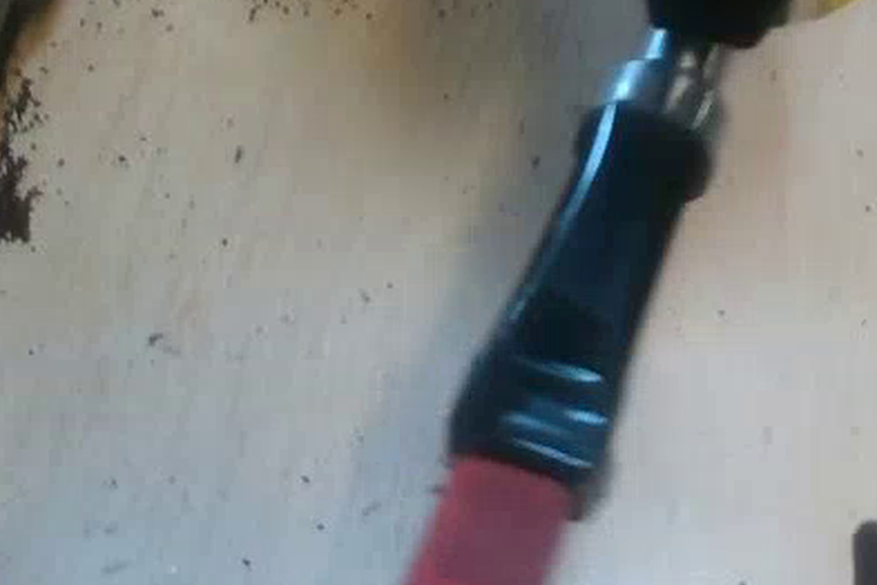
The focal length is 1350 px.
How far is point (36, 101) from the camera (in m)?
0.35
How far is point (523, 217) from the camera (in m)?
0.33
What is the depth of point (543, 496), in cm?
21.1
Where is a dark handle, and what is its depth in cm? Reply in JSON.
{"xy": [538, 396], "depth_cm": 21.5}
